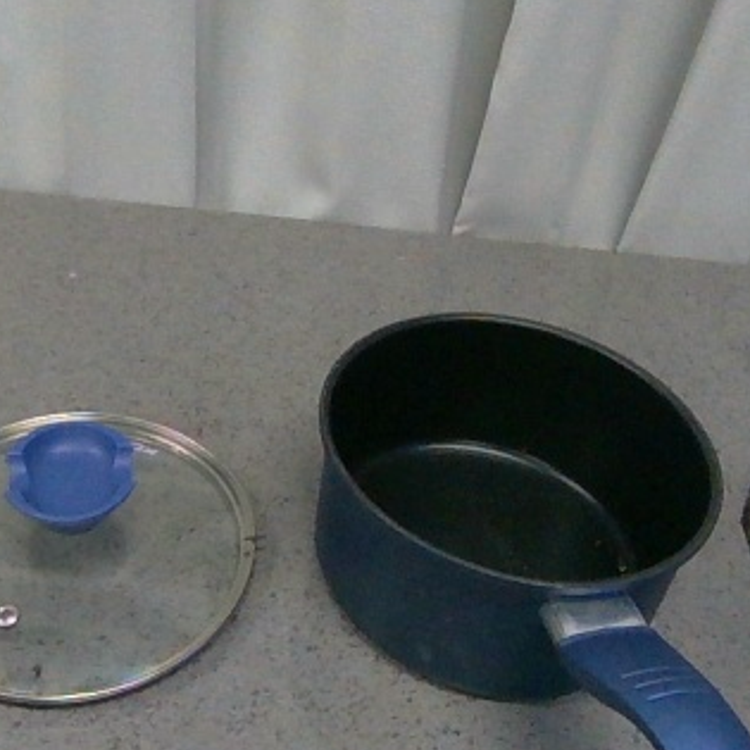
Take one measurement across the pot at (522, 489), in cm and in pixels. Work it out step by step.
Physical size ≈ 14.4 cm
Opposite edges: (531, 698), (696, 423)
Apparent size = sqrt((696 - 531)^2 + (698 - 423)^2) = 321 px
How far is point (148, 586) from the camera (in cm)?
43.2
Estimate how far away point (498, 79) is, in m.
0.642
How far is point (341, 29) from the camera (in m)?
0.650
